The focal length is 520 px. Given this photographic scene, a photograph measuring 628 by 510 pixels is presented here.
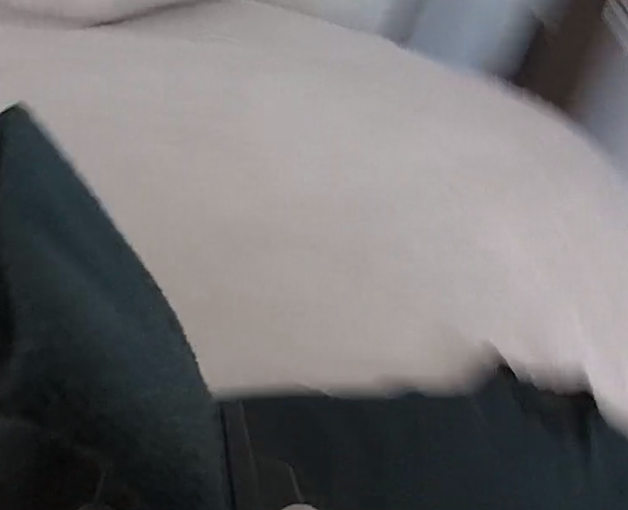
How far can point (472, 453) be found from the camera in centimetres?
25.7

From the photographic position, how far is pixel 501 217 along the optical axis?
0.56 metres

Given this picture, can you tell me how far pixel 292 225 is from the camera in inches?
15.73

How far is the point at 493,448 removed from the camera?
0.27 metres

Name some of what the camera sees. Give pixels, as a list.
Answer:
- sleeve cuff (60, 306)

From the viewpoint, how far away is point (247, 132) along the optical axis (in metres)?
0.50

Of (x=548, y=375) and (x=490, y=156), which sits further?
(x=490, y=156)

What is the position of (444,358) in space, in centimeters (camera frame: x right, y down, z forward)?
(9.0, 6.8, 34.5)

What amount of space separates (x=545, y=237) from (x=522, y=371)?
253 millimetres

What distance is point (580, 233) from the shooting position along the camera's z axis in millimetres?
624

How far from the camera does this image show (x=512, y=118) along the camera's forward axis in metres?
1.01

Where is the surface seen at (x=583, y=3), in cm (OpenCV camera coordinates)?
(123.0, -106.8, 187.7)

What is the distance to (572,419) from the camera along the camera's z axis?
312mm

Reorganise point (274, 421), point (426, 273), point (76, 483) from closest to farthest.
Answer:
point (76, 483) → point (274, 421) → point (426, 273)

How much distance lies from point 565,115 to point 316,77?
1.65 m

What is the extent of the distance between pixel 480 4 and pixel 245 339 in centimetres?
335.7

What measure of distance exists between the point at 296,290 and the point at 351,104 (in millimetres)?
416

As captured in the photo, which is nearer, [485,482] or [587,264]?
[485,482]
